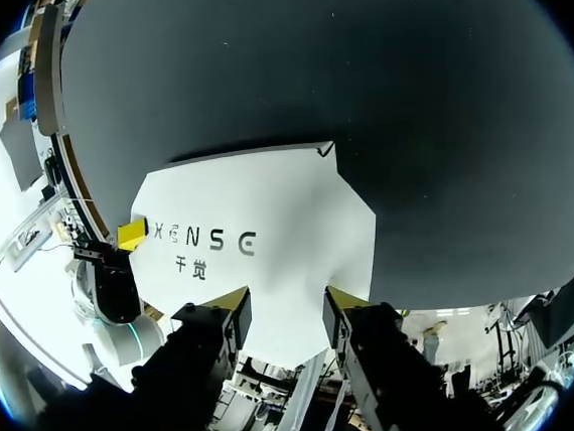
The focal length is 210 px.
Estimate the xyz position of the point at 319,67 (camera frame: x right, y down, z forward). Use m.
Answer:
(0.024, -0.108, 0.127)

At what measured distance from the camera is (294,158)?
0.13 m

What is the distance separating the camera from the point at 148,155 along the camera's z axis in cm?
23.9

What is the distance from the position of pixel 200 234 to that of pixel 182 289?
0.05m

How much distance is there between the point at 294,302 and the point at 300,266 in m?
0.02

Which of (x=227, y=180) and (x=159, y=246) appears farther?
(x=159, y=246)

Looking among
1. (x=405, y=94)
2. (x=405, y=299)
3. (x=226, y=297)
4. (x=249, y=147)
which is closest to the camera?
(x=226, y=297)

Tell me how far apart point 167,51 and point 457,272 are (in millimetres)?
395

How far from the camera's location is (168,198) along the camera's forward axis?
6.75 inches

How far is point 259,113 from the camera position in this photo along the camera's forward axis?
16.3cm

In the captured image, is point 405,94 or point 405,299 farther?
point 405,299

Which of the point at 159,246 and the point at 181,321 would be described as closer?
the point at 181,321

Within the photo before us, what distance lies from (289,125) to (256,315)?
0.465 feet

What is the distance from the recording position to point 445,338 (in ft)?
4.31

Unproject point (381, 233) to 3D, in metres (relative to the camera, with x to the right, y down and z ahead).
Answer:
(0.087, 0.016, 0.183)

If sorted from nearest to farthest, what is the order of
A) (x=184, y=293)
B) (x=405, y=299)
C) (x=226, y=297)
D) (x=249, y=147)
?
1. (x=226, y=297)
2. (x=184, y=293)
3. (x=249, y=147)
4. (x=405, y=299)

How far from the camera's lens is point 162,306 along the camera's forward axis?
17.1cm

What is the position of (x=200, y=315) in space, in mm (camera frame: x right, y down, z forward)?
(-35, 41, 75)

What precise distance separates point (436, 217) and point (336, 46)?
16.0 cm

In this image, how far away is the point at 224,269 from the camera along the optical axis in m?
0.14

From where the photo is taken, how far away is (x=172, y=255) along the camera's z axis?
162 mm

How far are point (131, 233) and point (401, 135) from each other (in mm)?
257

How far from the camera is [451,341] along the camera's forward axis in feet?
4.31
